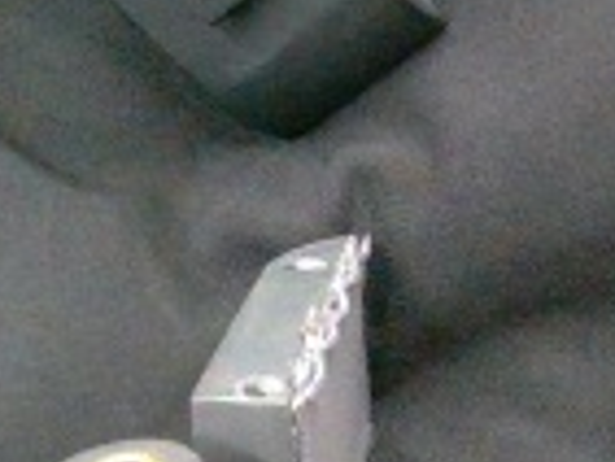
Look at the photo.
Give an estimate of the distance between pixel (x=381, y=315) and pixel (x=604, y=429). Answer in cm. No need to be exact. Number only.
3
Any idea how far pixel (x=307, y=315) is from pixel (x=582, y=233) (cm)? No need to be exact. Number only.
4
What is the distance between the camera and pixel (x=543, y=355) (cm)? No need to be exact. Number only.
11
